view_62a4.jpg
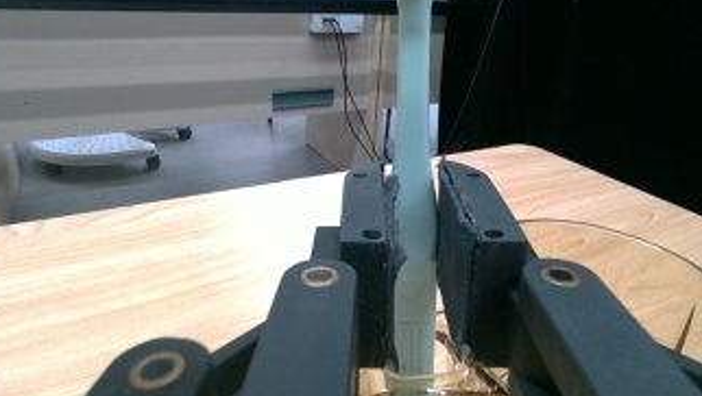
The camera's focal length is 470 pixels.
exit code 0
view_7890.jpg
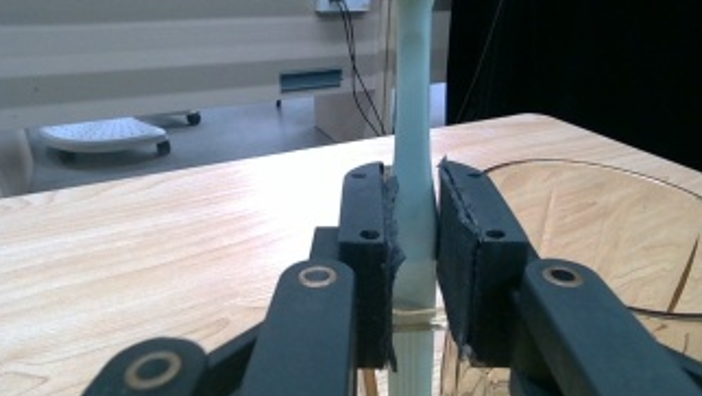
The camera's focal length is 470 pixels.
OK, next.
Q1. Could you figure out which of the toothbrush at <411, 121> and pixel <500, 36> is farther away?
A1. pixel <500, 36>

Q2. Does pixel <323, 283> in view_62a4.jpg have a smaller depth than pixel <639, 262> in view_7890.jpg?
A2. yep

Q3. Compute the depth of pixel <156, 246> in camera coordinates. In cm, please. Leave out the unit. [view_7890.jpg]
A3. 28.4

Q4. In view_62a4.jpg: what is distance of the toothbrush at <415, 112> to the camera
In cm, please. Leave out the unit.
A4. 10.3

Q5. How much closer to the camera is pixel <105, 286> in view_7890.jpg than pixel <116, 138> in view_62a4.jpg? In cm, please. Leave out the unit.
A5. 156.6

